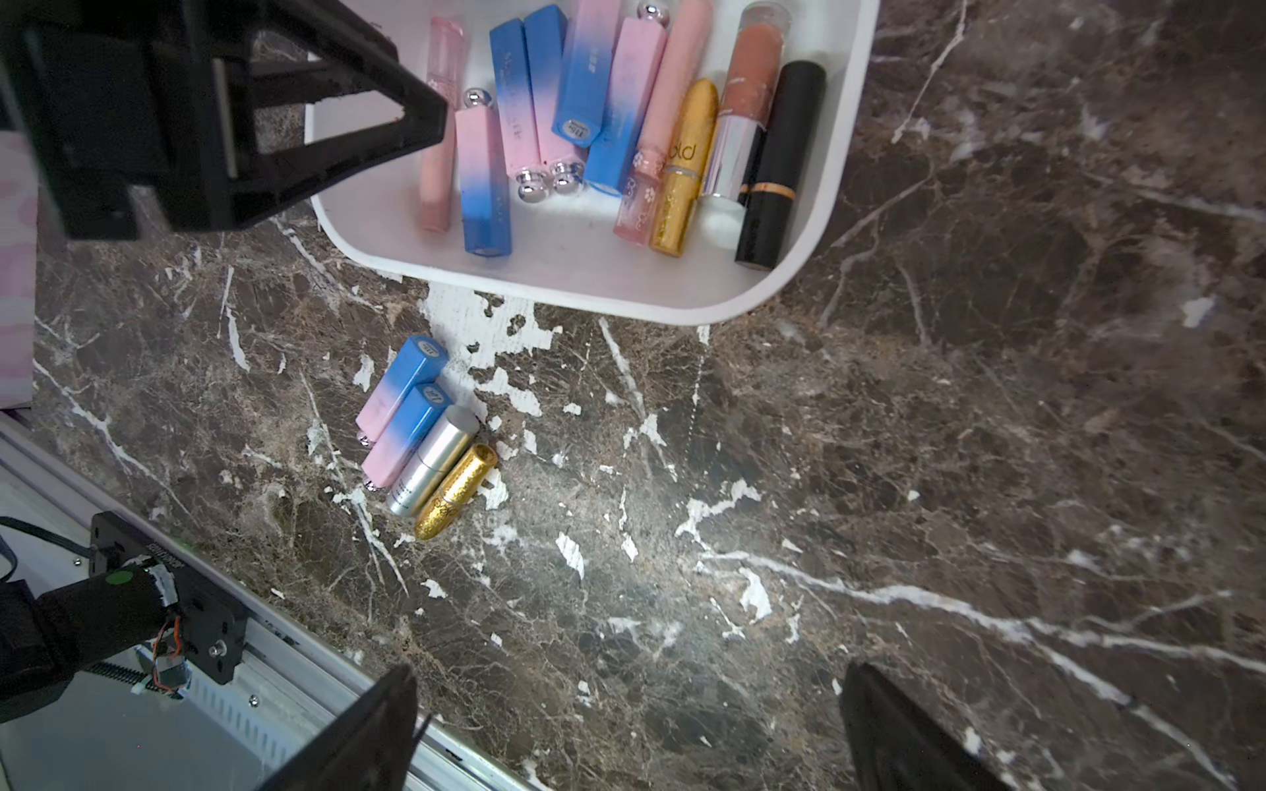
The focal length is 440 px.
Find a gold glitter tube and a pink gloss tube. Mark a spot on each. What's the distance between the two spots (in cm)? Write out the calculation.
Gold glitter tube: at (459, 487), depth ≈ 27.0 cm
Pink gloss tube: at (446, 58), depth ≈ 24.7 cm
Gap across the image ≈ 22.7 cm
Depth gap = 27.0 − 24.7 = 2.3 cm
Distance = √(gap across the image² + depth gap²) = √(22.7² + 2.3²) = 22.8 cm
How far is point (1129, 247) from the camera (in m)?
0.175
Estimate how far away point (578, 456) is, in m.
0.261
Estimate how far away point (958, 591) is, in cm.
20.5
